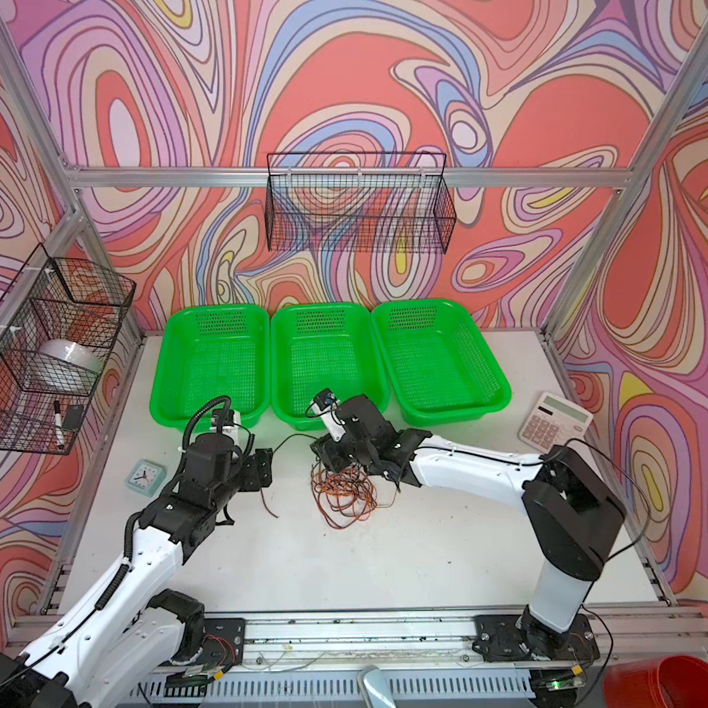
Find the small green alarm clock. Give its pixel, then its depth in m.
(144, 477), 0.919 m
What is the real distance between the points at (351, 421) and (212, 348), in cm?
63.0
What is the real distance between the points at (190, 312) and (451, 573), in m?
0.88
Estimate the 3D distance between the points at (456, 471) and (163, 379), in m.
0.71
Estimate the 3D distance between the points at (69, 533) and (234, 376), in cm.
49.7
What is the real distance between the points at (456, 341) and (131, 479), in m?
0.87
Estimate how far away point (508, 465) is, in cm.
53.3
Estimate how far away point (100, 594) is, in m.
0.47
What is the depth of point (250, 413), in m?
0.94
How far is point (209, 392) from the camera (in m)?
1.09
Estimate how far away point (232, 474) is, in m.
0.70
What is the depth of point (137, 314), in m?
1.22
